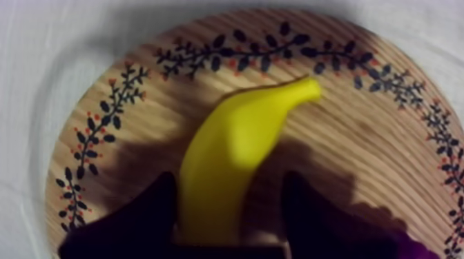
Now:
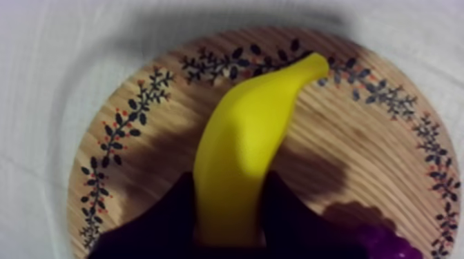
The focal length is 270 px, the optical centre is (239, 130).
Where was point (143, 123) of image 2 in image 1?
[118, 127]
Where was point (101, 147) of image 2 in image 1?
[75, 156]
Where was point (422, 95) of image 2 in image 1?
[430, 80]
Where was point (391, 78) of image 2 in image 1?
[396, 63]
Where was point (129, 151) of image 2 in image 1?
[105, 159]
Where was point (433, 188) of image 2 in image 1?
[445, 182]
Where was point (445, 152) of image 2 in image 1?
[457, 142]
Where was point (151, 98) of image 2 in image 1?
[124, 98]
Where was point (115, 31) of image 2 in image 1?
[85, 27]
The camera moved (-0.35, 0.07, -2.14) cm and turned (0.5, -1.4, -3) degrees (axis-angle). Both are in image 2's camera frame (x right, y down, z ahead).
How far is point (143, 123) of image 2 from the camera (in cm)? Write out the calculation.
Match in image 1: (118, 127)
Lens distortion: too large to triangulate
Depth ≈ 16.0 cm
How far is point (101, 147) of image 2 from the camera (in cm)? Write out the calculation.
Match in image 1: (75, 156)
Lens distortion: too large to triangulate
Depth ≈ 16.2 cm
